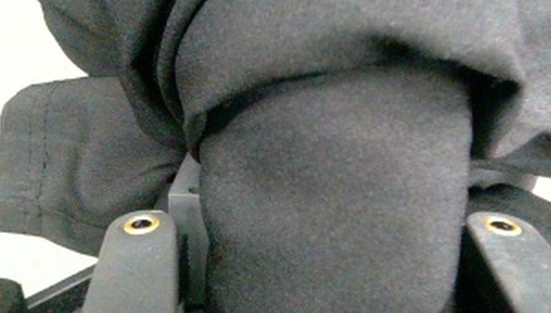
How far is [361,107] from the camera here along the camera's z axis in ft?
0.224

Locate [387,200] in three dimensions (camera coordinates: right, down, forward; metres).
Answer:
(0.019, 0.007, 0.066)

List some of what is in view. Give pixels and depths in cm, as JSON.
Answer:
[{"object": "black garment", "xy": [335, 218], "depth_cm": 6.7}]

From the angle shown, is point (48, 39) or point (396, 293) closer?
point (396, 293)

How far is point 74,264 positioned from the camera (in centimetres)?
25.8

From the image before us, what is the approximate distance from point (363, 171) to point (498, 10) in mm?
34

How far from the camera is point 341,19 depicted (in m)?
0.064

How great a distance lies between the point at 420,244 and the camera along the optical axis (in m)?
0.065

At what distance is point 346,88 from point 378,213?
22mm

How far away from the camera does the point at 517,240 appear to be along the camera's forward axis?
69mm

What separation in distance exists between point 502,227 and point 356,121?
3.6 centimetres

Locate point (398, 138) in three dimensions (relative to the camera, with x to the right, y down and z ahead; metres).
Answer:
(0.021, -0.003, 0.068)

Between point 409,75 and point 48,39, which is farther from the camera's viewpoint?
point 48,39

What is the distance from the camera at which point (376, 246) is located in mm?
66

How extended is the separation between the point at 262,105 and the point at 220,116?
0.011 metres

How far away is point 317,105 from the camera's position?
0.069m

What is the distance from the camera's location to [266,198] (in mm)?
72
